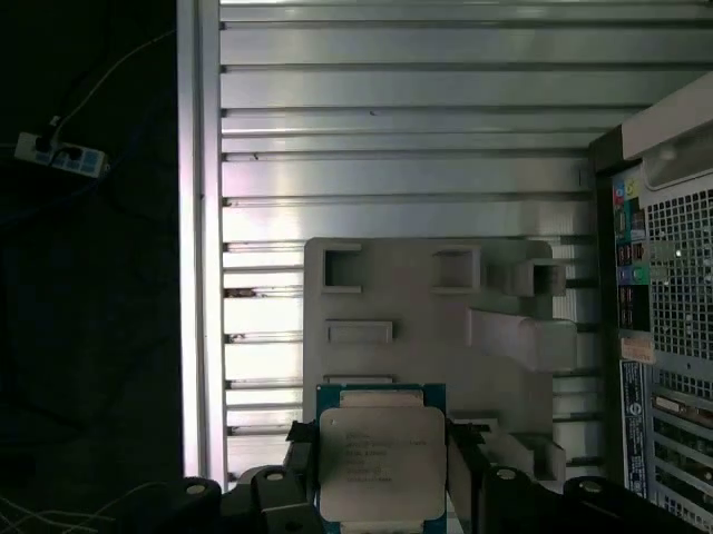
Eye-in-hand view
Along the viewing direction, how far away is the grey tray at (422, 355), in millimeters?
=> approximately 379 millimeters
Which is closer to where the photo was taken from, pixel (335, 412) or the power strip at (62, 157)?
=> pixel (335, 412)
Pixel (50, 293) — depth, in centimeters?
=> approximately 115.6 centimeters
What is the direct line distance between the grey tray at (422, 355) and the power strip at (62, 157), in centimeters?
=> approximately 120.4 centimeters
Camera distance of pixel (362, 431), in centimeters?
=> approximately 14.1 centimeters
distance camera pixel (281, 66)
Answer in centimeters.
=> approximately 38.9 centimeters
